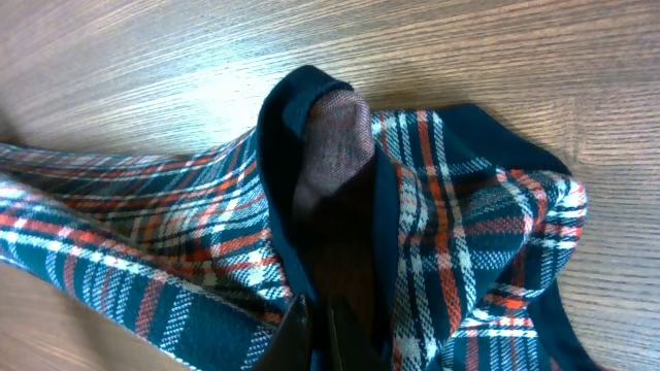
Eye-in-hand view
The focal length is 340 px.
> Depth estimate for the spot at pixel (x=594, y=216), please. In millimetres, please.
151 mm
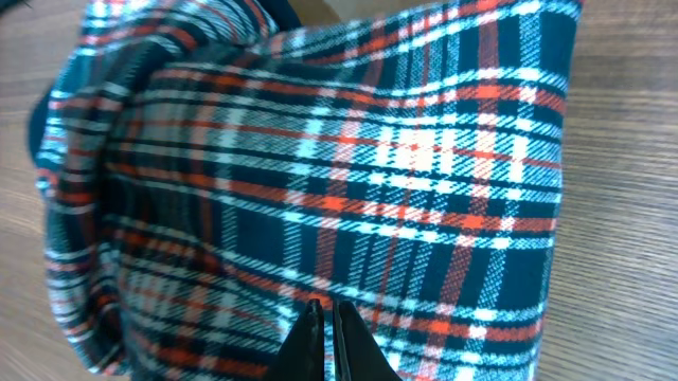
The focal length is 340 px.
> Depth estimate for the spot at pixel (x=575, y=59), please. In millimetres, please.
145 mm
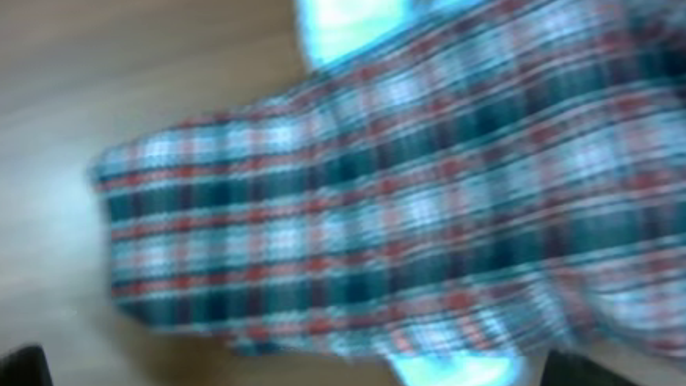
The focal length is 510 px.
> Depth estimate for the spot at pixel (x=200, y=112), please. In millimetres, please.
373 mm
